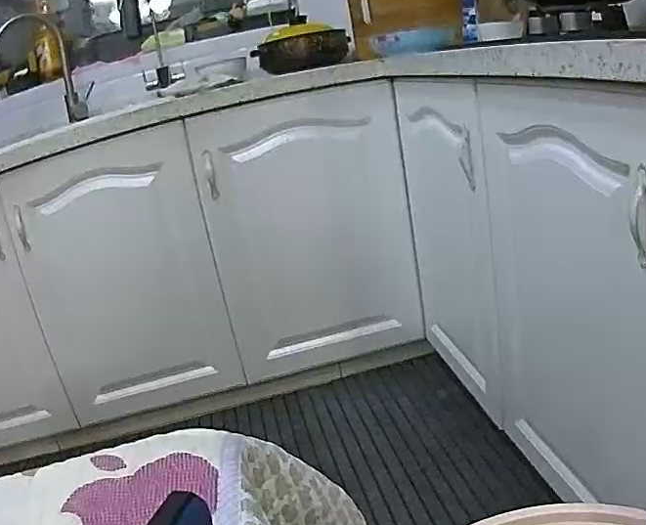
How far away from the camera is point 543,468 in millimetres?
900

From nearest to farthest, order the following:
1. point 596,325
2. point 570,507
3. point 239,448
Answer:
point 570,507 < point 239,448 < point 596,325

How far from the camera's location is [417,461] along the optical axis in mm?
1123

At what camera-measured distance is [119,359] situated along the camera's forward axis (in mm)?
1390

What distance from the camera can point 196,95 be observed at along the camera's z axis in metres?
1.24

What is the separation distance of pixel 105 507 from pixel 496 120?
2.341ft

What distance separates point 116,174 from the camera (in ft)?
4.15

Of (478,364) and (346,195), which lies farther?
(346,195)

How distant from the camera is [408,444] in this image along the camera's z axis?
118.3 cm

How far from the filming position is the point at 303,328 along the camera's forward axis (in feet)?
4.76

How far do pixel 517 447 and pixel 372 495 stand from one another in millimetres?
298

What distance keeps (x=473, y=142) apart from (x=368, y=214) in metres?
0.48

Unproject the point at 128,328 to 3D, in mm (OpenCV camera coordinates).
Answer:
(-461, 143, 1371)

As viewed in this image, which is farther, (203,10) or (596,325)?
(203,10)

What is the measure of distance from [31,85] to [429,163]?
128.9 cm

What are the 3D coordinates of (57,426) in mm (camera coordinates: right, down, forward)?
(-692, 391, 1400)

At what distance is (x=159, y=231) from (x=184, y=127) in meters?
0.23

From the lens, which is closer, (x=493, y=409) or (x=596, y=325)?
(x=596, y=325)

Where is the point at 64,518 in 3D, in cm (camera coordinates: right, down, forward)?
(-19.2, 17.4, 37.9)

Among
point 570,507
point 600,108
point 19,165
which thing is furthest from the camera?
point 19,165

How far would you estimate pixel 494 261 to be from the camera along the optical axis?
38.13 inches

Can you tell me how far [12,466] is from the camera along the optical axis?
1.38 metres

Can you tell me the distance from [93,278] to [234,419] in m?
0.47
